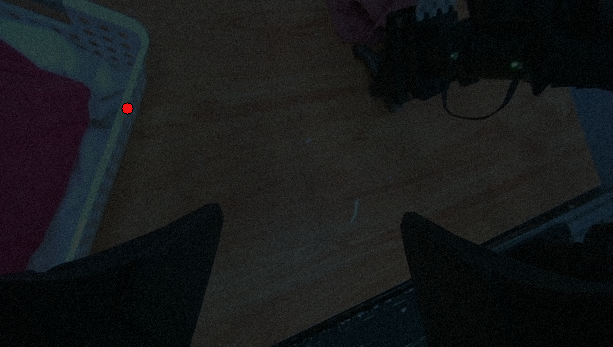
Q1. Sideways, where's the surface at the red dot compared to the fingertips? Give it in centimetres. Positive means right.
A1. -15.1

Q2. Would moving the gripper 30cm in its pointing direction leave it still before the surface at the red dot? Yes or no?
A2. No.

